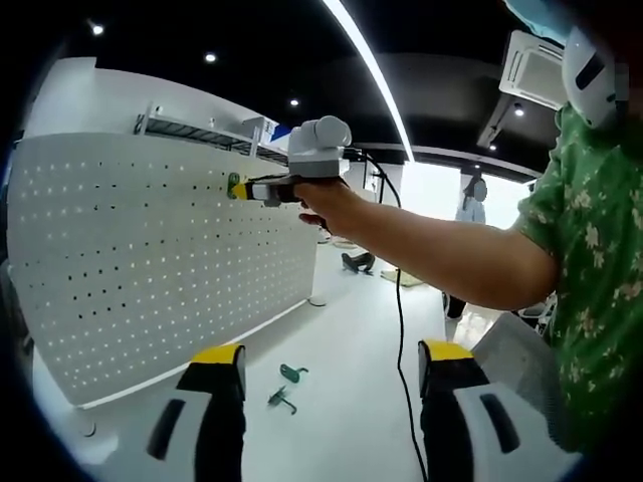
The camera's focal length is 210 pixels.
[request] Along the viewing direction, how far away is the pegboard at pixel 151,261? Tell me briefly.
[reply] Approximately 21.4 cm.
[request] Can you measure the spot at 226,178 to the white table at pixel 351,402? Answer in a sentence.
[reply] I get 42.0 cm.
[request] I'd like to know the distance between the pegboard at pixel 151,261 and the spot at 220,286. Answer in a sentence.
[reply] It's about 14.4 cm.
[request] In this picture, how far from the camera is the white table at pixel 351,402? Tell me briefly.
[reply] Estimated at 27.6 cm.
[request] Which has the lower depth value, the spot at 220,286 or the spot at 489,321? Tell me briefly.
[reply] the spot at 220,286
